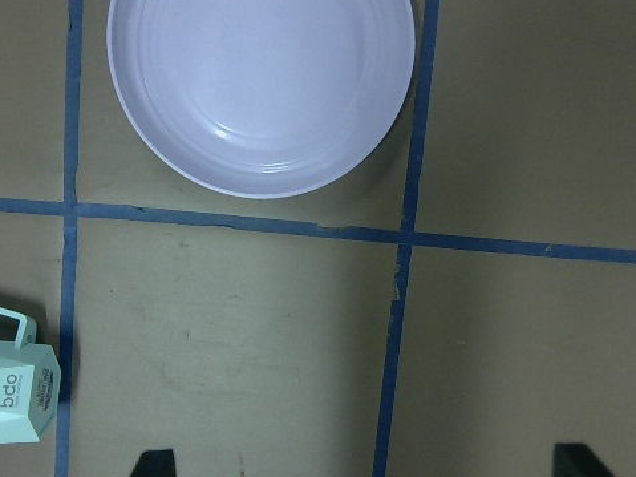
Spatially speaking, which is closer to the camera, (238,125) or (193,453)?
(238,125)

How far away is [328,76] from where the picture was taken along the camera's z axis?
1.384 feet

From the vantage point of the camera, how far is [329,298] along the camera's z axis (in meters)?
0.451

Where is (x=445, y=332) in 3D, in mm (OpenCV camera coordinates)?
(94, 69, 454)

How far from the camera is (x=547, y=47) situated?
0.424 meters

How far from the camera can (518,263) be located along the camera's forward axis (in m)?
0.447

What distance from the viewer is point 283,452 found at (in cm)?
46.8

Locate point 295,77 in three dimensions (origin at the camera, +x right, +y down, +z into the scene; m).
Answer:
(-0.016, -0.110, 0.422)

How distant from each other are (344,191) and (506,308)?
14.7cm

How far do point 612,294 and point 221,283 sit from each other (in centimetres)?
28.6

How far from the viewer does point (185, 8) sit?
0.413 metres

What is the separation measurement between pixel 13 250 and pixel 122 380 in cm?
12.4

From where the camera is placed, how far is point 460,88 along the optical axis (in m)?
0.428

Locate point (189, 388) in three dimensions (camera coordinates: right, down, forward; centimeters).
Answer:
(-9.7, 11.3, 46.1)

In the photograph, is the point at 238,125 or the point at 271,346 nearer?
the point at 238,125

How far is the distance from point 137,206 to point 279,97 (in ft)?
0.420

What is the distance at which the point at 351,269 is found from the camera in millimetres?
448

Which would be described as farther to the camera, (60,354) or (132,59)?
(60,354)

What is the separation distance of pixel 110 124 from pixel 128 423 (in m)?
0.223

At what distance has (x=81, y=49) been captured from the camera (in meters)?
0.425
